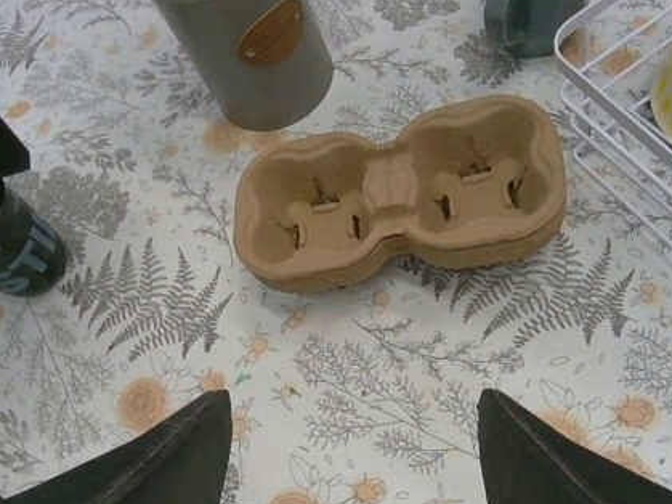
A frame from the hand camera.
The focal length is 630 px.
**To push the brown cardboard two-cup carrier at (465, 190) off the farther of the photo's left and right edges, which side of it do I poke, left or right?**
right

**Does the right side of the frame lie nearer to the brown cardboard two-cup carrier than the left side does?**
yes

